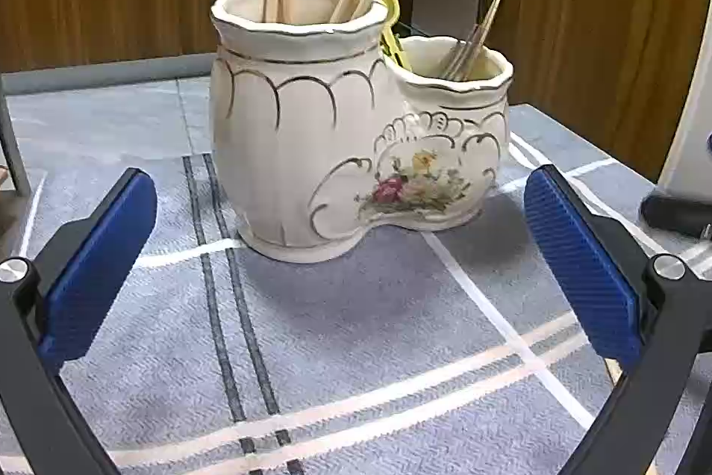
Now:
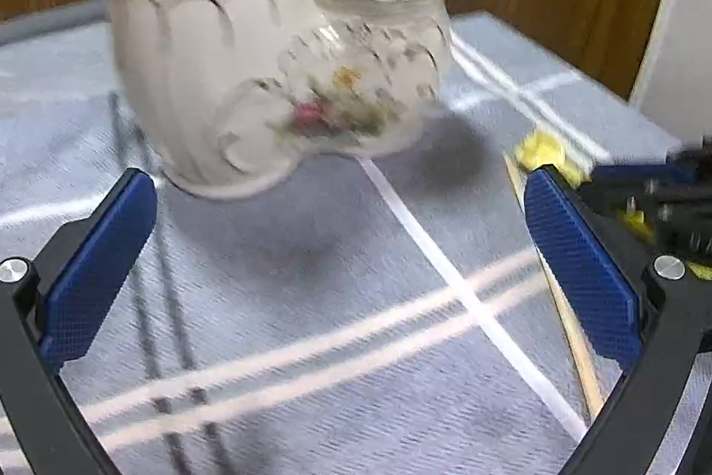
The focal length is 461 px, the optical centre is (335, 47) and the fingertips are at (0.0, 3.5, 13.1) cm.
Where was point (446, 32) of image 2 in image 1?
[506, 121]
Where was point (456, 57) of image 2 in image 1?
[508, 143]
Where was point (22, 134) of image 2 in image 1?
[86, 185]
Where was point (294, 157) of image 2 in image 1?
[366, 227]
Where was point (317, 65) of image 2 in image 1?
[402, 147]
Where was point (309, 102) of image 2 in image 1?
[390, 180]
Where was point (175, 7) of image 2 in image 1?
[287, 87]
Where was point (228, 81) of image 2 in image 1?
[329, 158]
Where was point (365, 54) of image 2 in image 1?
[442, 139]
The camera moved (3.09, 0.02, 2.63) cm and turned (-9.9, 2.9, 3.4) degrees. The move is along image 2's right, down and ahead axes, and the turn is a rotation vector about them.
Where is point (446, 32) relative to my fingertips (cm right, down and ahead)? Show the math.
Same point in image 1: (506, 121)
Lens distortion: too large to triangulate
Depth by eye ~ 23.3 cm
Right of the camera = (x - centre x) * depth / focal length = (446 - 335) * 23.3 / 461 = 5.6 cm
Down from the camera = (y - centre y) * depth / focal length = (32 - 47) * 23.3 / 461 = -0.8 cm
Offset = (right, down, depth) - fingertips = (5.6, -0.8, 23.3) - (0.0, 3.5, 13.1) = (5.6, -4.3, 10.2) cm
Would closing now pinch that exact spot? no
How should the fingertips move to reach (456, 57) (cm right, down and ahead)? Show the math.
Same point in image 1: (508, 143)
Lens distortion: too large to triangulate
Depth by eye ~ 33.8 cm
Right of the camera ~ 9.1 cm
Down from the camera ~ 0.7 cm
Offset = (right, down, depth) - fingertips = (9.1, 0.7, 33.8) - (0.0, 3.5, 13.1) = (9.1, -2.8, 20.7) cm
Would closing now pinch that exact spot? no
